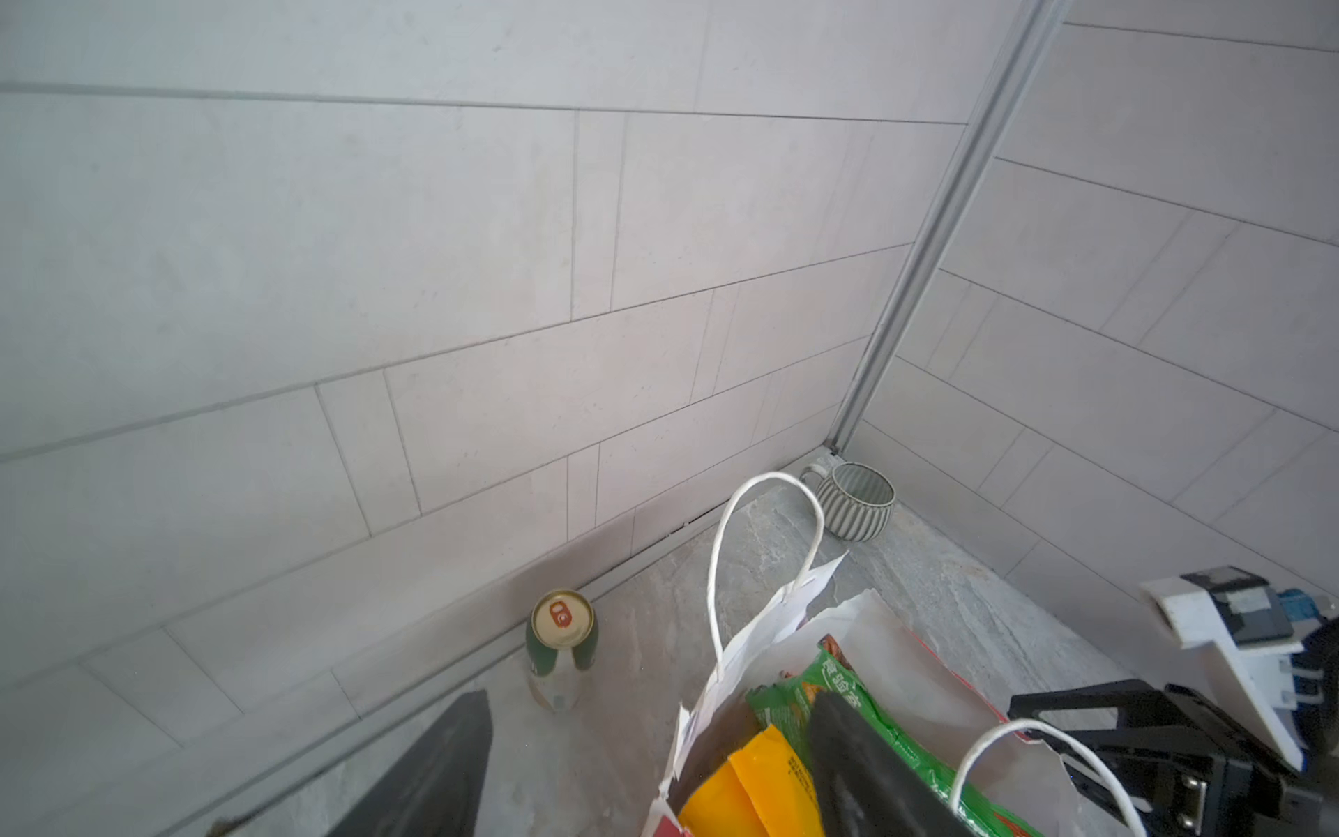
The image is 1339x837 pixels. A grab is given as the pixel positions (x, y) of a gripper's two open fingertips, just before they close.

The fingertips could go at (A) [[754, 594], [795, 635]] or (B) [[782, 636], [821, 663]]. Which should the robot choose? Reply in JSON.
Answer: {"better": "A", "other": "misses"}

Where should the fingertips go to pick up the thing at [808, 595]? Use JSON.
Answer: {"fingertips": [[759, 598], [792, 631]]}

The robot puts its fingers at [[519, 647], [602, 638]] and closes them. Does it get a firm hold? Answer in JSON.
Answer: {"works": true}

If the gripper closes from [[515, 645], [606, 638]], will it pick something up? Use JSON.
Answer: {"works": true}

